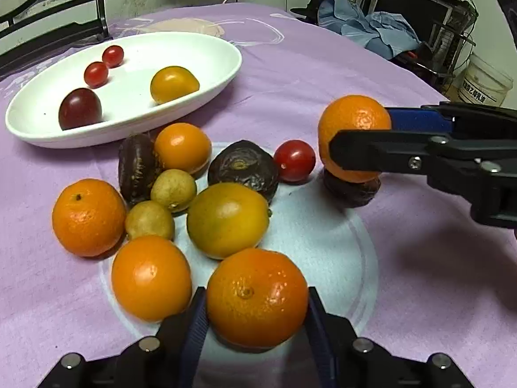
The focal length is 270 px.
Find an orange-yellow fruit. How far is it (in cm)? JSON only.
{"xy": [256, 291], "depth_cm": 9.8}
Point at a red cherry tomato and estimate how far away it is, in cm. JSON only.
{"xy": [295, 159], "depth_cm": 16.7}
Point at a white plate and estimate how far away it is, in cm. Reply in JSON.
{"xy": [214, 61], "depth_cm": 26.8}
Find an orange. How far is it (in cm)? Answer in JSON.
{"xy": [89, 209], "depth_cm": 11.7}
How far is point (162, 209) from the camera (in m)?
0.13
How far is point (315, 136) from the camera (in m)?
0.22
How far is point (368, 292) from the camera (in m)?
0.14
